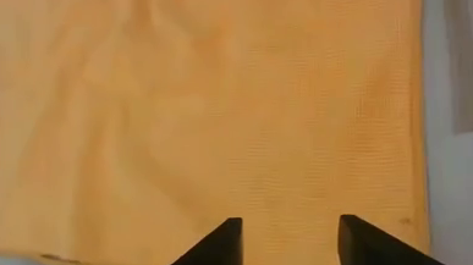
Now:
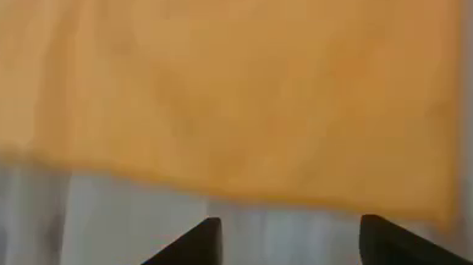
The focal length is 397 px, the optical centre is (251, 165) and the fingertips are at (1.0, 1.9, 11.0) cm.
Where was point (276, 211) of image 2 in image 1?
out of view
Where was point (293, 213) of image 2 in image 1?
out of view
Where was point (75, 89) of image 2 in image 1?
[105, 198]
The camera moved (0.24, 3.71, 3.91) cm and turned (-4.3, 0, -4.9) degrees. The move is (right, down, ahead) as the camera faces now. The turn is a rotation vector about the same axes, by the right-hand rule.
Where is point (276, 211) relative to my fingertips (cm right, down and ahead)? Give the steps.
Same point in image 1: out of view, so can't triangulate
Estimated depth ≈ 16.5 cm
Right of the camera = (x − centre x) × depth ÷ focal length = (276 − 251) × 16.5 ÷ 397 = 1.0 cm
Down from the camera = (y − centre y) × depth ÷ focal length = (211 − 165) × 16.5 ÷ 397 = 1.9 cm
From the fingertips = (right, down, depth) − fingertips = (1.0, 1.9, 16.5) − (1.0, 1.9, 11.0) = (0.0, 0.0, 5.5) cm
Would closing now pinch that exact spot? no
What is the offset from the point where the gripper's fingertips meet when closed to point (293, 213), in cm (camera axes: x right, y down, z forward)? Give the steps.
Same point in image 1: out of view, so can't triangulate
Estimated depth ≈ 16.2 cm
Right of the camera = (x − centre x) × depth ÷ focal length = (293 − 251) × 16.2 ÷ 397 = 1.7 cm
Down from the camera = (y − centre y) × depth ÷ focal length = (213 − 165) × 16.2 ÷ 397 = 2.0 cm
From the fingertips = (right, down, depth) − fingertips = (1.7, 2.0, 16.2) − (1.0, 1.9, 11.0) = (0.7, 0.1, 5.2) cm
Would closing now pinch that exact spot? no
